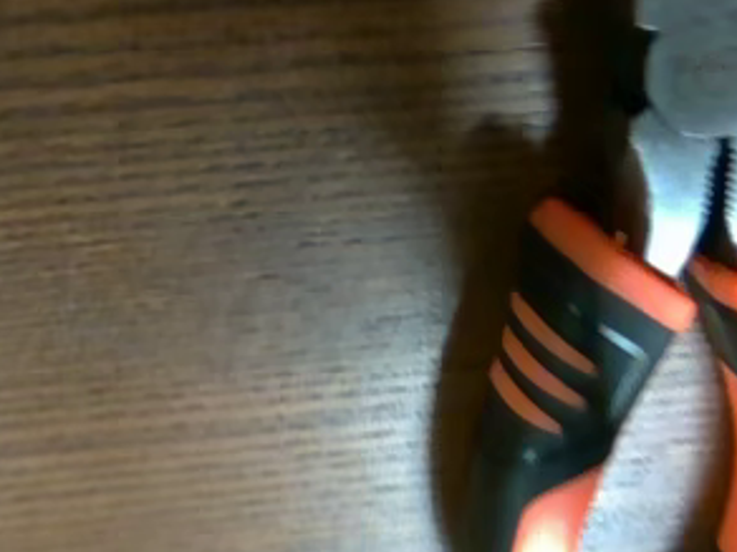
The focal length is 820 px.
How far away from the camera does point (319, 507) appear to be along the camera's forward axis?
118 millimetres

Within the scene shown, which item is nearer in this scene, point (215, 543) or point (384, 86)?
point (384, 86)

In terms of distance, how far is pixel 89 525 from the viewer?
0.366ft

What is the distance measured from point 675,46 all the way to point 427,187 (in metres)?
0.029

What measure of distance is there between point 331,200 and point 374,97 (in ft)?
0.041

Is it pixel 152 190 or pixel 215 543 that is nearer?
pixel 152 190

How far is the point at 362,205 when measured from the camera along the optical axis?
3.79 inches

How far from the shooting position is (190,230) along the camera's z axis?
0.093 metres

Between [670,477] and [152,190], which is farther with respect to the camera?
[670,477]

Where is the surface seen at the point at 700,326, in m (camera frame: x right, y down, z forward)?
(0.043, 0.007, 0.114)

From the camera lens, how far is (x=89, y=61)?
8.3cm

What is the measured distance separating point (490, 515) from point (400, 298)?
0.030m

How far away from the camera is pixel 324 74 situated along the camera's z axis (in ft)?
0.289

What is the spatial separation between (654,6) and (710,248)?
0.029 metres

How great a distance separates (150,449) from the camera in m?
0.107

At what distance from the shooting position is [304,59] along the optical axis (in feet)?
0.285

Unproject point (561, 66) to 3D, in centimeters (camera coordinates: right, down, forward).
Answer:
(2.0, -2.2, 9.3)

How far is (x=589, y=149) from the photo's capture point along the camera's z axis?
0.098 metres

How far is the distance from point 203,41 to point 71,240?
2.7 centimetres

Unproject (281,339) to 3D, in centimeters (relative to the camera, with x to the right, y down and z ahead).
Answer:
(-1.1, 0.8, 10.3)

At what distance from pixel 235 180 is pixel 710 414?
77mm
